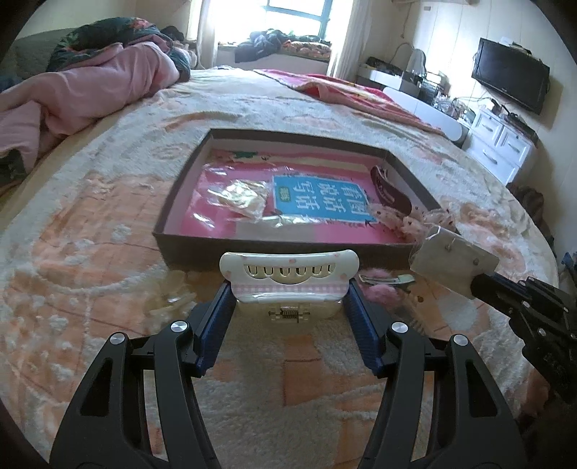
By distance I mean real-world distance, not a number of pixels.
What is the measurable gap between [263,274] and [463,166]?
801 mm

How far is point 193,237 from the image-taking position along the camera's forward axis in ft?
0.466

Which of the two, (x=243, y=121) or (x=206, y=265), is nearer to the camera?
(x=206, y=265)

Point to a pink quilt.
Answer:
(90, 86)

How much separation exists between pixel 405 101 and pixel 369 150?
2083 mm

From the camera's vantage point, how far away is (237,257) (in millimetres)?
116

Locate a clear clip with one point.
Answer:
[173,296]

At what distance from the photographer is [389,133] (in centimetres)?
57.7

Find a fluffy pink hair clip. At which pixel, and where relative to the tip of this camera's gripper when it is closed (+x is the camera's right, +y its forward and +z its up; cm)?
(382, 288), offset (6.5, 1.0, -0.5)

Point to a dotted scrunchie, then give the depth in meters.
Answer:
(414,220), 0.202 meters

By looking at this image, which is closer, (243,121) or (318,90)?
(243,121)

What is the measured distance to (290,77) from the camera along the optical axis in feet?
3.564

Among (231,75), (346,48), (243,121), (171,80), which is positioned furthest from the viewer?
(346,48)

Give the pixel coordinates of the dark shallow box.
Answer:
[252, 249]

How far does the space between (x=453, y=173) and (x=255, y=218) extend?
22.33 inches

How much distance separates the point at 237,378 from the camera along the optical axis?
0.111 meters

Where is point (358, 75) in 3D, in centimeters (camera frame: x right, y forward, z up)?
(94.4, 234.1, 205.6)

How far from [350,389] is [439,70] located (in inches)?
107.96

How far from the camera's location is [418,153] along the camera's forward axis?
0.502 metres

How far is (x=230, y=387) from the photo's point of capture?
4.16 inches

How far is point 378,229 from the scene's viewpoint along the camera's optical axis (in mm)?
238

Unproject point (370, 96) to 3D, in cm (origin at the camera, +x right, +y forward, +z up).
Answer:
(47.5, 104.6, 76.2)

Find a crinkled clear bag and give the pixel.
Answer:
(241, 196)
